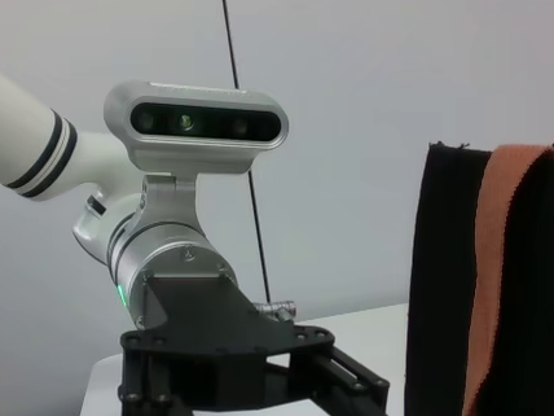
Q1. How much more distant from the viewpoint is point (360, 25) than point (464, 201)? Measure in cm.
A1. 52.8

Q2. In this picture, how far from the camera is point (166, 198)? Measure in cm.
A2. 46.3

Q3. Estimate the distance between the camera and point (25, 62). Measure in cm.
A3. 79.1

Q4. What's the spatial distance between point (464, 201) and point (25, 62)? Measure in cm.
A4. 60.3

Q5. how far away is point (271, 93) from the camera in this shot
Measure in cm.
A5. 82.8

Q6. How far does point (121, 322) lie from the point of view of this shot? Measure in cm.
A6. 83.6

Q7. Point (352, 135) is how far from the camera? Measure in cm.
A7. 84.7

